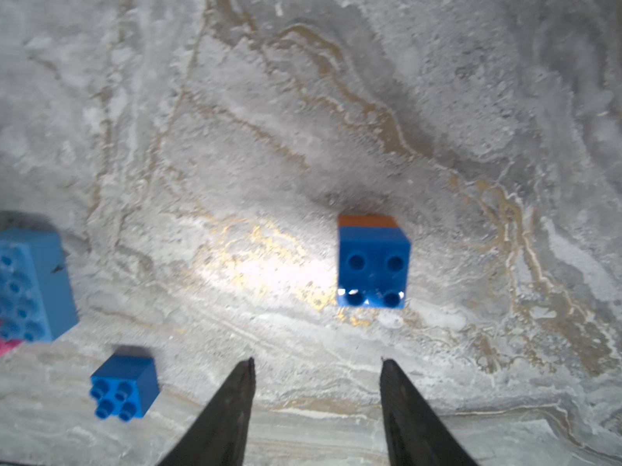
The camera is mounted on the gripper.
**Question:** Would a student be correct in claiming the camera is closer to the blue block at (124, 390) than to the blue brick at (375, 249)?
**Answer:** no

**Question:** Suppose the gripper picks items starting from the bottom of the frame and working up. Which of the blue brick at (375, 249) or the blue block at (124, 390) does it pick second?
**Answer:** the blue brick

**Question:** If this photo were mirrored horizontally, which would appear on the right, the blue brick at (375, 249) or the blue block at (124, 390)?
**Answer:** the blue block

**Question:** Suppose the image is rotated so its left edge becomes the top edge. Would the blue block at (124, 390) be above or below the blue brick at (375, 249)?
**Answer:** above

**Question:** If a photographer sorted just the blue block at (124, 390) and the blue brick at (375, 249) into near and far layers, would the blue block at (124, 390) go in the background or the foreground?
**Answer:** the background

